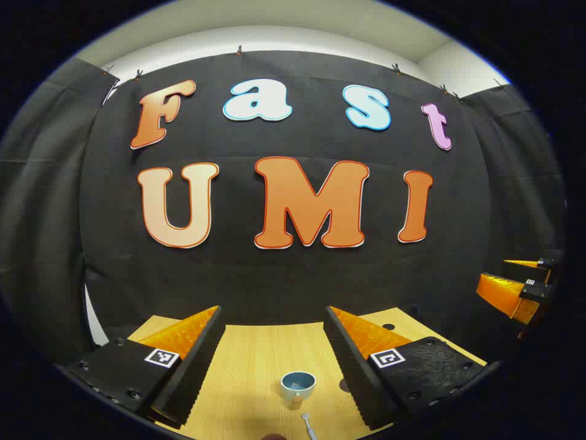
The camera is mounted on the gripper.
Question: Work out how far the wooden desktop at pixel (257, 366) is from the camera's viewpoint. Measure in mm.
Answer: 439

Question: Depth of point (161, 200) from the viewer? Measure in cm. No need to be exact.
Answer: 55

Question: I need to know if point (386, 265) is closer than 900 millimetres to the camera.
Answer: Yes.

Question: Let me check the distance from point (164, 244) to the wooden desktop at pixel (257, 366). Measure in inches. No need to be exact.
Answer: 22

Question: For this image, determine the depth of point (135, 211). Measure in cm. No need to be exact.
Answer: 54

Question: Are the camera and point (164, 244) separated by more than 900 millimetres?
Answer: No.

